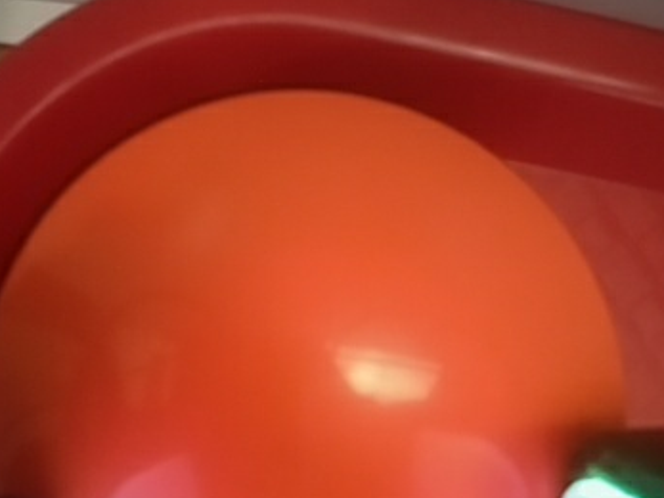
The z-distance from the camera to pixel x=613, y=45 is 9.1 cm.
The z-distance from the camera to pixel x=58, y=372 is 6.2 cm.
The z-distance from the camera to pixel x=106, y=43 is 8.4 cm.
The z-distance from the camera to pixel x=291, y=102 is 6.9 cm.
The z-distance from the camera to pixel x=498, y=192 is 7.0 cm.
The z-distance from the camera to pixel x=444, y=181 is 6.9 cm.
